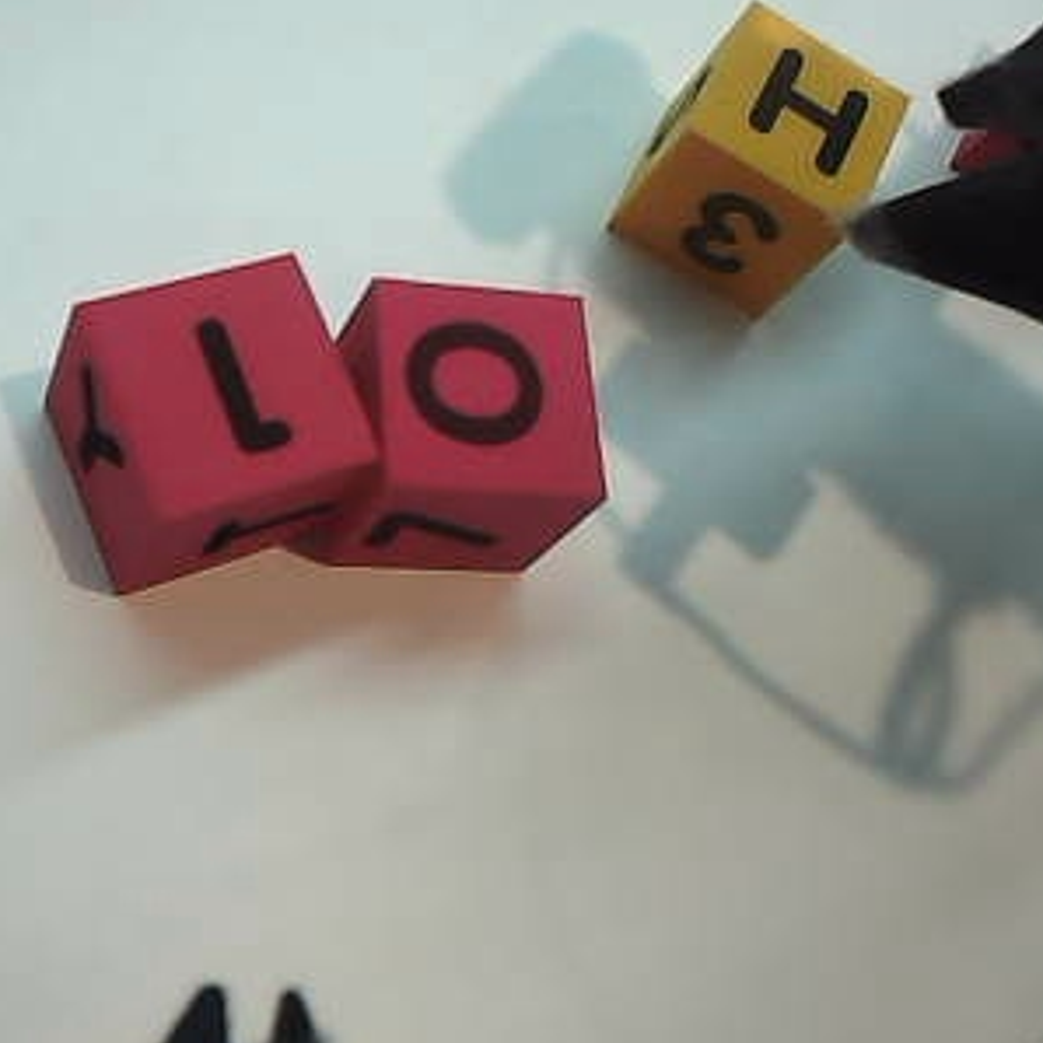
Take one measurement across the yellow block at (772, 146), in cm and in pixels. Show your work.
Real size ≈ 6.9 cm
Edge pixels: (689, 277), (835, 50)
Size in pixels = √((835 - 689)² + (277 - 50)²) = 270 px
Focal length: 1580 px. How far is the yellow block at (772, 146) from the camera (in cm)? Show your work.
Depth = focal length × real size / size in pixels = 1580 × 6.9 / 270 = 40.4 cm
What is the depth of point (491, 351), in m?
0.347
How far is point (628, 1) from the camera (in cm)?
47.1
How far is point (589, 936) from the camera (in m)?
0.353
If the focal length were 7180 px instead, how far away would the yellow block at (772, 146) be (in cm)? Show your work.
Depth = focal length × real size / size in pixels = 7180 × 6.9 / 270 = 183.5 cm
